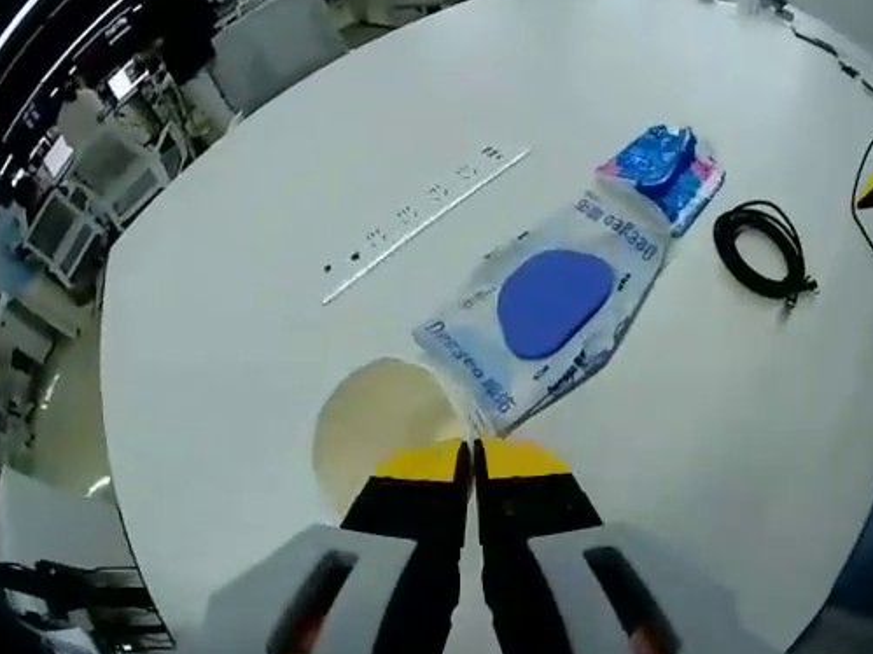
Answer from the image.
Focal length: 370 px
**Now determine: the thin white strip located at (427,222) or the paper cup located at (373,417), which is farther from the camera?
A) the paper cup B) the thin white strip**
B) the thin white strip

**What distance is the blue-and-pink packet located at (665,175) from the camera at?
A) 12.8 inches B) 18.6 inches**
A) 12.8 inches

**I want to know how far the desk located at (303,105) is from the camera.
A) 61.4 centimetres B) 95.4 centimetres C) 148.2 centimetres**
A) 61.4 centimetres

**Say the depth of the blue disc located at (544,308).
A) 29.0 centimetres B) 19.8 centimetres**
A) 29.0 centimetres

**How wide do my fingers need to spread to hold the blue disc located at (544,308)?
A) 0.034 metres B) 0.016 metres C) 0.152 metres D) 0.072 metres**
D) 0.072 metres

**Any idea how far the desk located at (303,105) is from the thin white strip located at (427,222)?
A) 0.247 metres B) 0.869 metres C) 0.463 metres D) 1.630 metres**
C) 0.463 metres

